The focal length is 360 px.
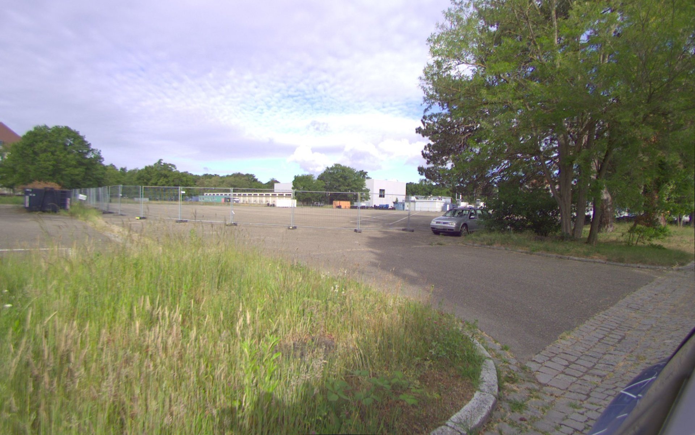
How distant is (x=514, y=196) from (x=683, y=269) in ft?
18.7

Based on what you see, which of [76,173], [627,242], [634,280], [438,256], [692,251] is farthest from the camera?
[76,173]

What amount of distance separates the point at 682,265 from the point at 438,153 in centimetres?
1344

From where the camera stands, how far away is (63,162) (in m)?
63.3

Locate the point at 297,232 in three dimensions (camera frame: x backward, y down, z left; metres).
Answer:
(-16.70, 0.85, 2.14)

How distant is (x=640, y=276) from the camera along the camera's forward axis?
8512 mm

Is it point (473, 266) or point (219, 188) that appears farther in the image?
point (219, 188)

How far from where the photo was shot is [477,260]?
32.0ft

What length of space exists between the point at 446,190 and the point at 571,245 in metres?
11.3

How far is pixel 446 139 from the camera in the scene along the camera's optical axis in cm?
2325

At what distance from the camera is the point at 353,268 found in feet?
26.7

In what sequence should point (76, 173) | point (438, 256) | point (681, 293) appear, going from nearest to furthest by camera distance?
point (681, 293), point (438, 256), point (76, 173)

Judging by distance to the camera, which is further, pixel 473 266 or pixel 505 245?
pixel 505 245

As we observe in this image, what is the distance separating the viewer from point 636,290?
709cm

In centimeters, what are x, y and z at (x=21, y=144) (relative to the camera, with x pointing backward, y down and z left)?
(-5871, -1088, 5243)

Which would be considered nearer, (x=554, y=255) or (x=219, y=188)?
(x=554, y=255)

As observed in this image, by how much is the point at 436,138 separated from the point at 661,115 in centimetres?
1292

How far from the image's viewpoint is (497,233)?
14.5 meters

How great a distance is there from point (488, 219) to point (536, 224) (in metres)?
2.00

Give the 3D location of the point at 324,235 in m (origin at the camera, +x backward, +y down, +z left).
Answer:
(-15.82, 0.92, 0.83)

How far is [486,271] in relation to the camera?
326 inches

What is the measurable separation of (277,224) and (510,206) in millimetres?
12585

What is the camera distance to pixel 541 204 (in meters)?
14.8
